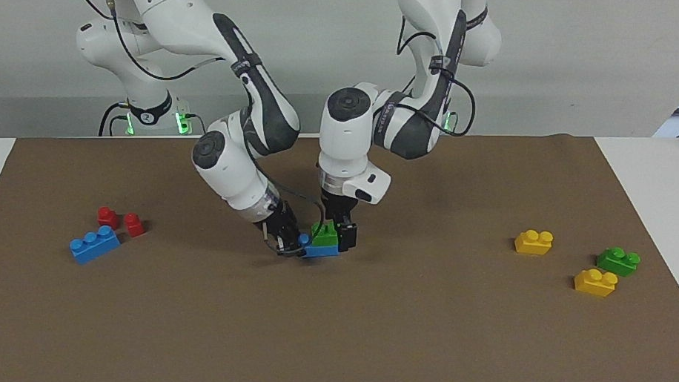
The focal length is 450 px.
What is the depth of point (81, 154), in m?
1.193
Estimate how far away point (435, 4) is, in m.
0.748
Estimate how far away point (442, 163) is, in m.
1.188
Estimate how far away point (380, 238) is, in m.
1.056
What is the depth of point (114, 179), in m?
1.144
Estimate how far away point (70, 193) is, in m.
1.116
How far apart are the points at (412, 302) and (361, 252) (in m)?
0.157
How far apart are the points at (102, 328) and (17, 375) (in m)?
0.166
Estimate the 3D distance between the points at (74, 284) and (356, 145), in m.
0.667
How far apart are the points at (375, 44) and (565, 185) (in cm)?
90.7
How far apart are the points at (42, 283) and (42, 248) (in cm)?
9.3
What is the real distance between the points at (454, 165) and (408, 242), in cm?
28.2
